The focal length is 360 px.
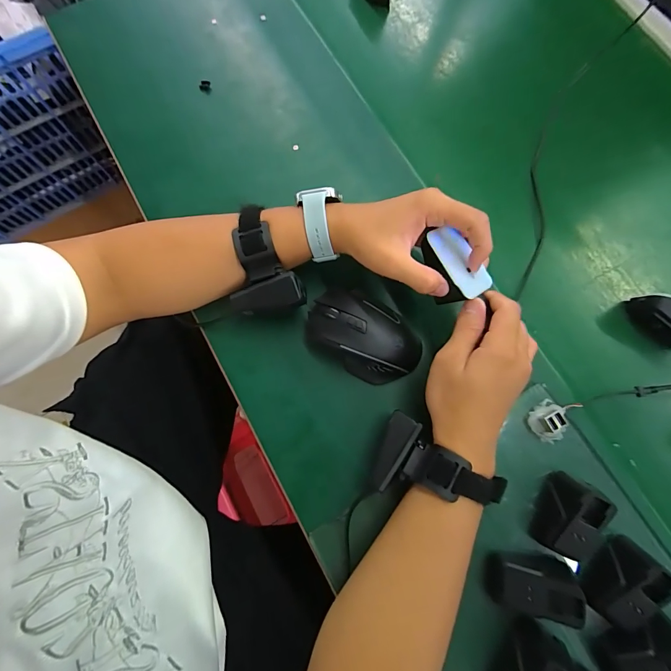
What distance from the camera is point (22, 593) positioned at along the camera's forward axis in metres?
0.24

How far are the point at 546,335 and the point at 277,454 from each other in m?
0.31

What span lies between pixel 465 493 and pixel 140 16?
675 millimetres

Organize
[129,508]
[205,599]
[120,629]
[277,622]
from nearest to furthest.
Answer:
[120,629] → [129,508] → [205,599] → [277,622]

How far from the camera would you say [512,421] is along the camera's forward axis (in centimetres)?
36.0

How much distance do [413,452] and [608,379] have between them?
22.9 cm

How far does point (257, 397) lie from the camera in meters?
0.37

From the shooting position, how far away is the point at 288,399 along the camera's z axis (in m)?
0.37

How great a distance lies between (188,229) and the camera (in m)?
0.34

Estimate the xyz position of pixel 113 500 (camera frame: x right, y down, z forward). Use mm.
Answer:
(-189, 141, 309)

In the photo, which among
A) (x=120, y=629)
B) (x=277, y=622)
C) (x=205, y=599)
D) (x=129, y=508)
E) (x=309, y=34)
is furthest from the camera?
(x=309, y=34)

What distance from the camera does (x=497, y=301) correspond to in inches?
12.20

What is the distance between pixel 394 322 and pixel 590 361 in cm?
21.7

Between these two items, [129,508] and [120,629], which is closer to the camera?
[120,629]

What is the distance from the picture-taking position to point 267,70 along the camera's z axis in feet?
1.48

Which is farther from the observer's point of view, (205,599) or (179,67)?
(179,67)

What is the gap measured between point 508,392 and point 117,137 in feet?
1.70

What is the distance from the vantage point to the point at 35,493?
248 millimetres

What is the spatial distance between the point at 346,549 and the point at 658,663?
255mm

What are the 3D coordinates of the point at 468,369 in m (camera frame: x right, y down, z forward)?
(0.107, 0.027, 0.293)

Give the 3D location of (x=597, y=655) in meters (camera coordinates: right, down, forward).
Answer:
(0.221, 0.270, 0.306)

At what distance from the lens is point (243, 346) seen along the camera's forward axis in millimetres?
379

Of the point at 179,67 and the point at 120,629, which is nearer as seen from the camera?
the point at 120,629
